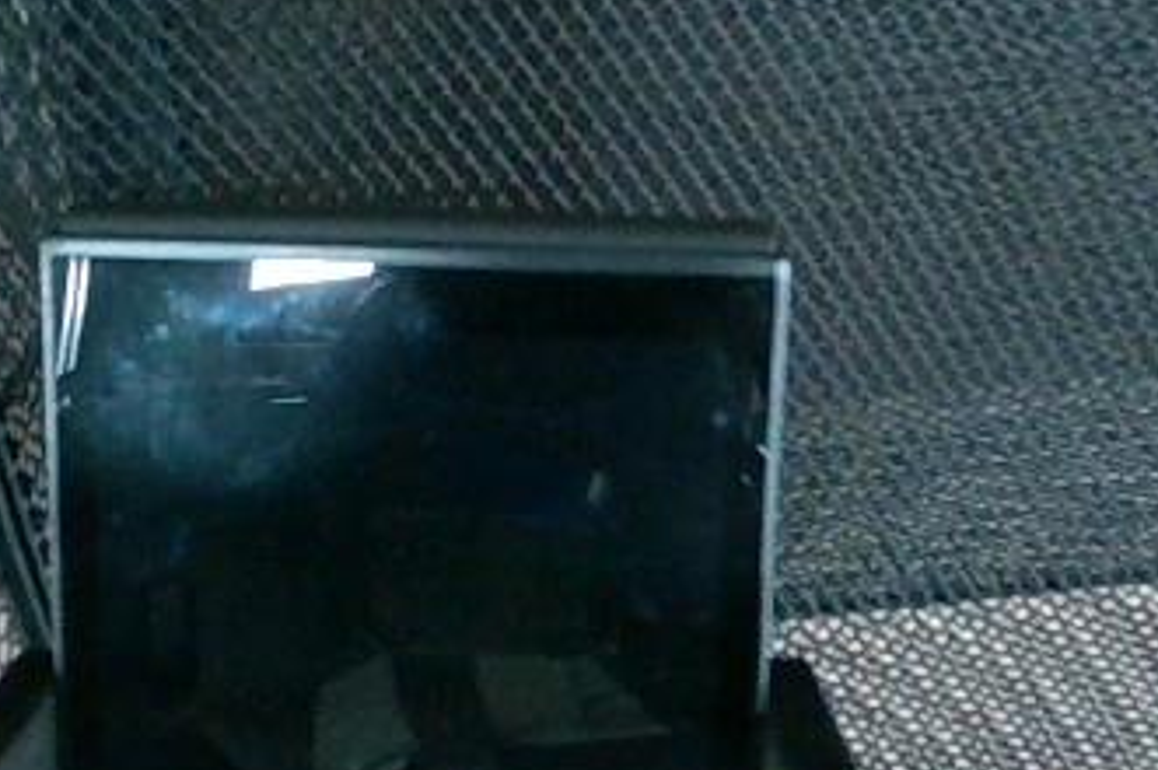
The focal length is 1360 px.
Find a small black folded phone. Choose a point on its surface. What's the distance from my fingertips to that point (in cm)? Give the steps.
Where the fingertips would meet: pixel (423, 705), depth ≈ 16.4 cm
Small black folded phone: pixel (421, 610), depth ≈ 13.6 cm
Ahead = object depth - fingertip depth = 13.6 - 16.4 = -2.8 cm
Right of the fingertips ≈ 0.2 cm
Down from the fingertips ≈ -2.0 cm
Total distance = sqrt(ahead^2 + right^2 + down^2) = sqrt((-2.8)^2 + 0.2^2 + (-2.0)^2) = 3.4 cm
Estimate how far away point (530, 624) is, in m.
0.135
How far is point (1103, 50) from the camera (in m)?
0.292
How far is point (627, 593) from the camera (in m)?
0.134
